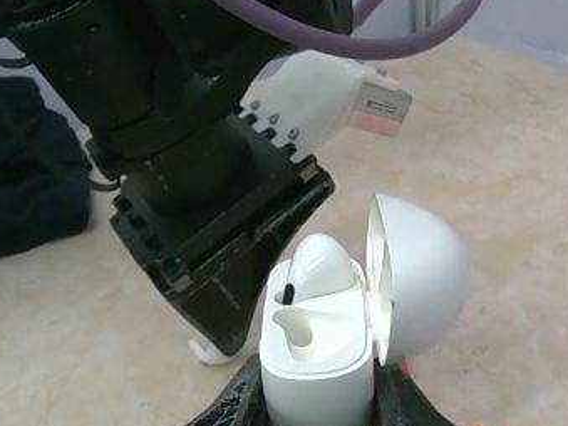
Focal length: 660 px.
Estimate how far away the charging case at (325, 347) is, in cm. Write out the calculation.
Physical span ~ 4.8 cm
Edges: (271, 422), (426, 211)
Span in the image = sqrt((426 - 271)**2 + (422 - 211)**2) = 262 px
Depth = focal length * physical span / span in the image = 660 * 4.8 / 262 = 12.1 cm
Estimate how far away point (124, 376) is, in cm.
39.5
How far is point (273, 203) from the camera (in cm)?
31.7
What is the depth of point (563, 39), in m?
0.766
